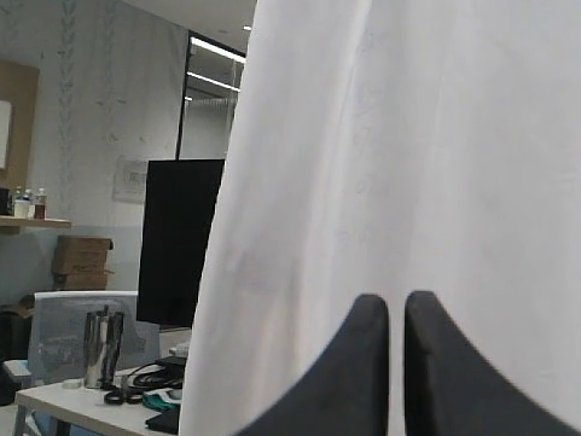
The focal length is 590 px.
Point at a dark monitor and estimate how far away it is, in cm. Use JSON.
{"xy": [180, 193], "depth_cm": 137.2}
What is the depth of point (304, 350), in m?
0.888
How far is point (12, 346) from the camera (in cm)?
408.2
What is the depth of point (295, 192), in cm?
91.4
